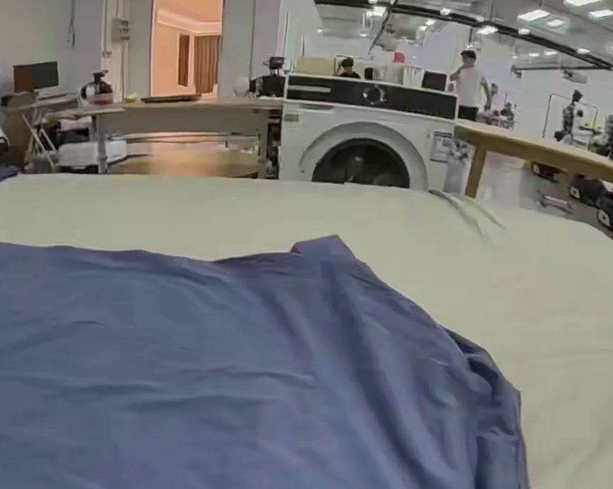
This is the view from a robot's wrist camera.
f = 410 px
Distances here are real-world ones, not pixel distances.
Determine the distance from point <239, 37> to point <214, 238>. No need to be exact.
6.1 meters

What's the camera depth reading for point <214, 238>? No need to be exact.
0.6 meters

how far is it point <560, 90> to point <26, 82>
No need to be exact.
8.0 meters

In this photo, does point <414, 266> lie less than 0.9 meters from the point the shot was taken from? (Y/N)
Y

